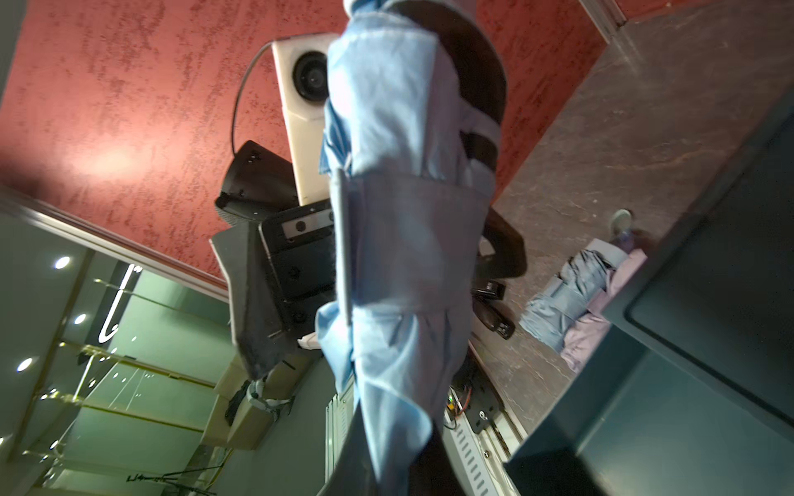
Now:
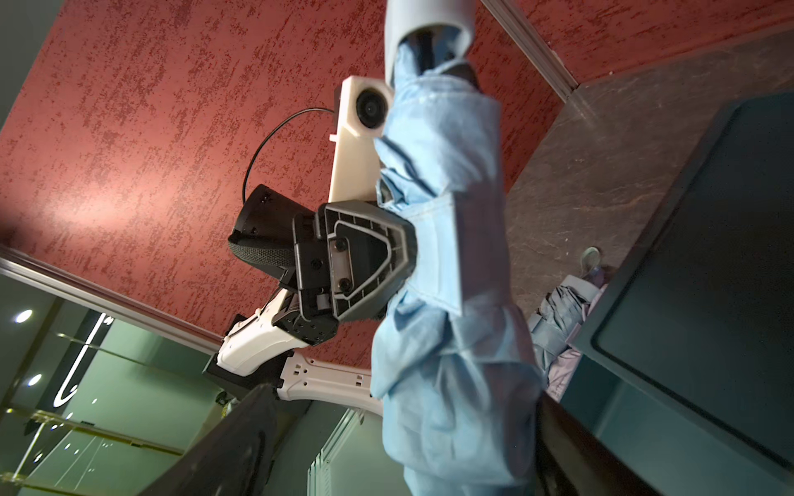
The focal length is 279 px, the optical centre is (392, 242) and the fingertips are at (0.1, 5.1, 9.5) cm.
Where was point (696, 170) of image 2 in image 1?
[778, 125]
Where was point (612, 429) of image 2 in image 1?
[634, 390]
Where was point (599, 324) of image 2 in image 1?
[636, 295]
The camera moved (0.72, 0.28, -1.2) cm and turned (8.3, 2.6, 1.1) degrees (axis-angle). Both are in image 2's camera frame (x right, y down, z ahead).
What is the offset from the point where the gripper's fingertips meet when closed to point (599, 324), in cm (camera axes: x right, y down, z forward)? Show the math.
Match in image 1: (636, 295)
Lens distortion: small
Without the rotation = (636, 295) rotated by (-8.3, -2.6, -1.1) degrees = (624, 331)
Disparity in x = 624 - 599 = 25 px
Pixels from centre = 624 - 392 = 232 px
Depth = (focal length · move right - pixels from centre · move ahead) / disparity = (279 · 0.72 - 232 · (-1.2)) / 25 = (200.88 - (-278.4)) / 25 = 479.28 / 25 = 19.2 cm
Right of the camera ≈ 14.3 cm
Down from the camera ≈ 5.3 cm
Offset = (right, down, depth) - fingertips = (14.3, 5.3, 19.2) - (0.1, 5.1, 9.5) = (14.2, 0.2, 9.7) cm
Between the fingers? no
